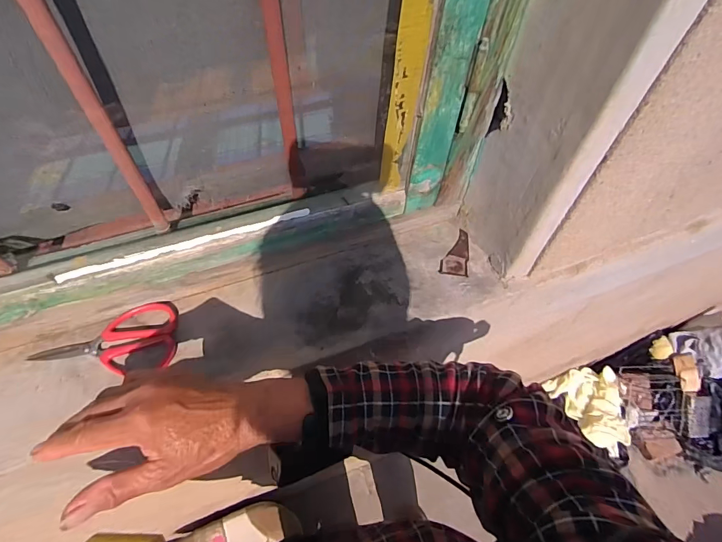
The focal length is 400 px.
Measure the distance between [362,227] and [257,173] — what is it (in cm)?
13.8

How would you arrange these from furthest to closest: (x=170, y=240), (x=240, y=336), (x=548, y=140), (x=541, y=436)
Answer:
(x=240, y=336)
(x=170, y=240)
(x=548, y=140)
(x=541, y=436)

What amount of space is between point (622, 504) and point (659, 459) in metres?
1.549

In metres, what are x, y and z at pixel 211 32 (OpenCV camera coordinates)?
(-0.128, -0.203, 0.342)

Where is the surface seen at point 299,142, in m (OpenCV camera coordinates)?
(-0.067, -0.138, 0.432)

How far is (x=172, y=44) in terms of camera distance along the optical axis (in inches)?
13.34

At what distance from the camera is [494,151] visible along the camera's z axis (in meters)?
0.434

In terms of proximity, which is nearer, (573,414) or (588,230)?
(588,230)

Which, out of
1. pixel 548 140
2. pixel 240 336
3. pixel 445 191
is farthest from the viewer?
pixel 445 191

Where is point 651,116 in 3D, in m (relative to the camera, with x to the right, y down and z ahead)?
(0.233, -0.124, 0.321)

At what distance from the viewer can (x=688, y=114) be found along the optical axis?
338mm

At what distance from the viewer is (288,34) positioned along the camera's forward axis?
1.183 feet

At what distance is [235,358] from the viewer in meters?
0.435

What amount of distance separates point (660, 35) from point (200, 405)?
39.9 centimetres

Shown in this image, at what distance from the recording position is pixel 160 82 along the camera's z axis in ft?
1.157

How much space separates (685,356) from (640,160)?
4.437 ft

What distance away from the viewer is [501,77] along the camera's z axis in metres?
0.381

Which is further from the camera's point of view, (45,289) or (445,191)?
(445,191)

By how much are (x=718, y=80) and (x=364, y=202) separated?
0.323 meters

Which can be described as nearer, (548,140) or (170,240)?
(548,140)

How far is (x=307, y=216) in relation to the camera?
44.2 cm

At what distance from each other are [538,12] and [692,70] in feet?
0.399

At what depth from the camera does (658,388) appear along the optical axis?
1406mm
